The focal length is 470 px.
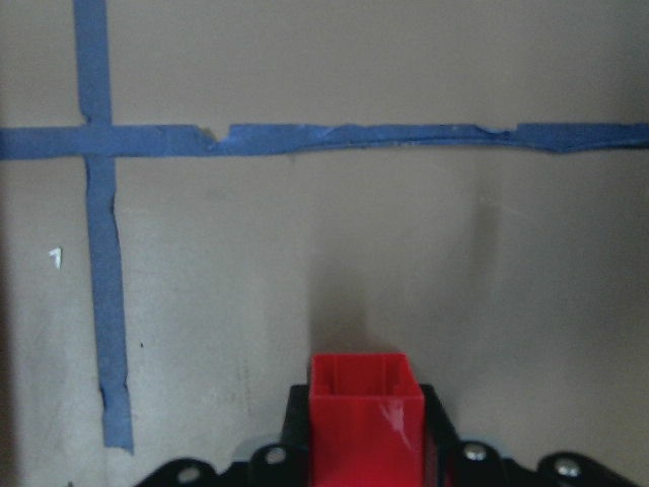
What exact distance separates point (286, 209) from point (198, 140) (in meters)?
0.035

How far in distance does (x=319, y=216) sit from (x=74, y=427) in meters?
0.113

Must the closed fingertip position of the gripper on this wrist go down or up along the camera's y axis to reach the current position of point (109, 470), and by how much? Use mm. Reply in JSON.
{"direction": "down", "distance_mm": 21}

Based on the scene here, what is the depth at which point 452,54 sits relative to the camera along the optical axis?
0.144 metres

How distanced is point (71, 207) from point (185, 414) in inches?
3.10

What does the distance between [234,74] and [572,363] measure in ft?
0.477

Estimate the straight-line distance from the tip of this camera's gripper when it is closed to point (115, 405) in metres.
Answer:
0.085

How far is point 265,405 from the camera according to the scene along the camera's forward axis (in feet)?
0.526

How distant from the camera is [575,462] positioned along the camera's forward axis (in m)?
0.103

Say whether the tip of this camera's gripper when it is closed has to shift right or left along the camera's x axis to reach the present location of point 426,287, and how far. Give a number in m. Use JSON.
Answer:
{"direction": "right", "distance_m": 0.021}

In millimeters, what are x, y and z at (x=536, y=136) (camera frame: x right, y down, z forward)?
(65, -33, 147)

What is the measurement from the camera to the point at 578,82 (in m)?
0.145

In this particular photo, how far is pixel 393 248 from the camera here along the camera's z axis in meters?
0.152

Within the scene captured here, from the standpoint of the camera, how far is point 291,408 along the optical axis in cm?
14.0

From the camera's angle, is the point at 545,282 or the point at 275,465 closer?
the point at 275,465

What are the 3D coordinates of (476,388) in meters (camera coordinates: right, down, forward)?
(0.049, 0.050, 0.159)

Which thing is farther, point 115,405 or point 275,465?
point 115,405

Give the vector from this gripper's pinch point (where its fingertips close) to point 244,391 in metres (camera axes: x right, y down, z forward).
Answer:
(-0.040, -0.009, 0.000)

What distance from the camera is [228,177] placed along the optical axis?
0.150 meters

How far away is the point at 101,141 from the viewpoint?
14.8cm

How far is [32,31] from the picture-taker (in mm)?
144

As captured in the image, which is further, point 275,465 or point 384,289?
point 384,289

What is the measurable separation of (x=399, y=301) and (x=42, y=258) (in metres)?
0.118

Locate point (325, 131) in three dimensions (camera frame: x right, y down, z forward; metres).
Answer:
(-0.002, -0.034, 0.147)

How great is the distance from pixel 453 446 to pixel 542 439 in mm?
64
